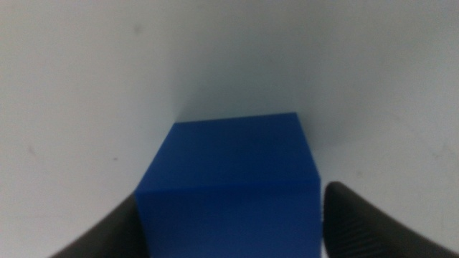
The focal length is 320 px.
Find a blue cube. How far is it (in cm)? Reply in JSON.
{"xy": [228, 189], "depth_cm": 9.3}
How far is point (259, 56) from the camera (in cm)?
12.6
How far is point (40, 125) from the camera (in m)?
0.14
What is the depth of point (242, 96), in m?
0.13
